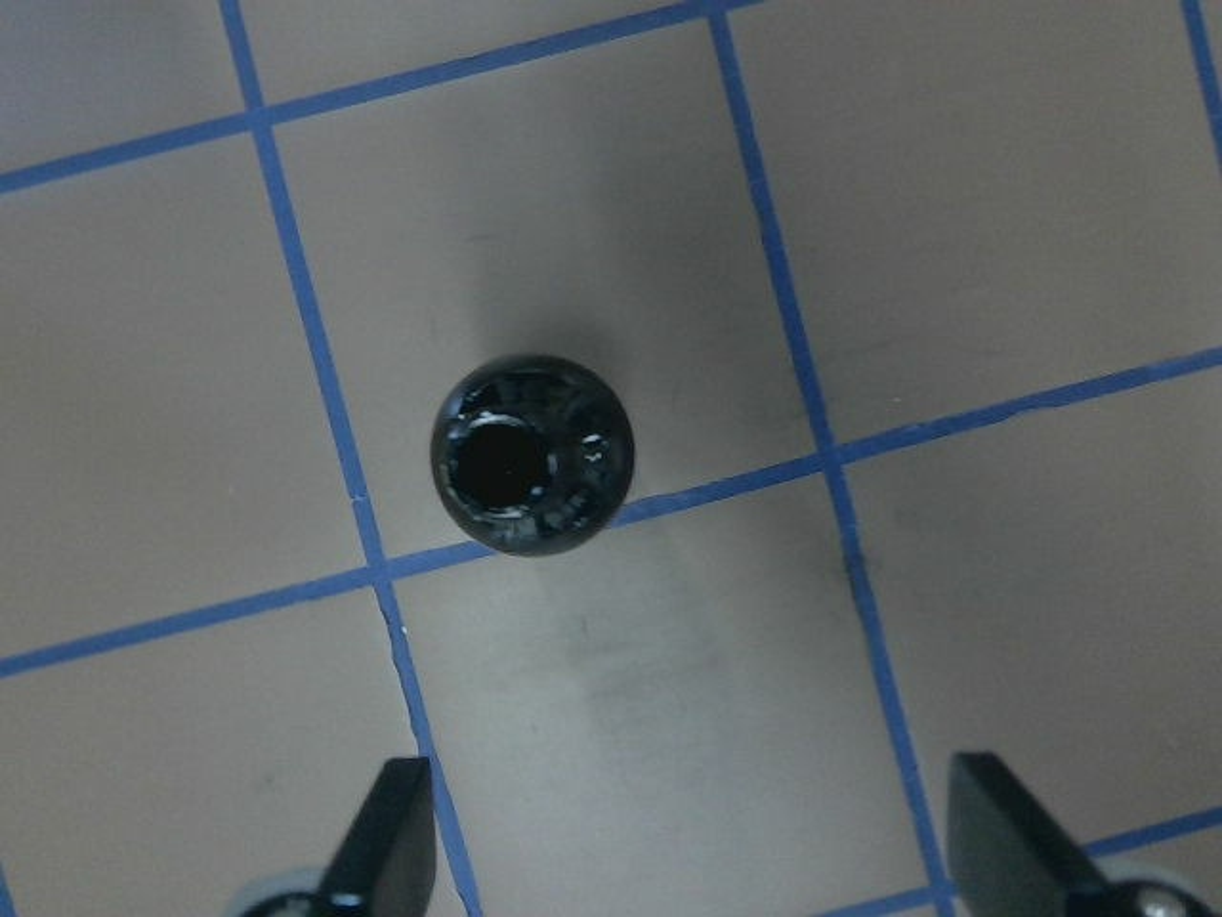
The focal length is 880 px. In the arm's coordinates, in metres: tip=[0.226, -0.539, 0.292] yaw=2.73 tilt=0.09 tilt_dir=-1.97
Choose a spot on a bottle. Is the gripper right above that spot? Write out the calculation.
Bottle: at (531, 434)
Spot straight below the gripper: (641, 564)
Error right in the image ≈ -0.044 m
Error up in the image ≈ 0.066 m
Image right, in the arm's axes = (cos(yaw), sin(yaw)) = (cos(2.73), sin(2.73)) = (-0.916, 0.400)
Image up, in the arm's axes = (-sin(yaw), cos(yaw)) = (-0.400, -0.916)
Move = error right × image right + error up × image up = -0.044 × (-0.916, 0.400) + 0.066 × (-0.400, -0.916) = (0.014, -0.078) m
Target = tip + move = (0.226, -0.539) + (0.014, -0.078) = (0.240, -0.617) m
Distance to move = √(0.014² + (-0.078)²) = 0.079 m
Lined up (within 0.02 m)? 0.079 ≥ 0.02, so no
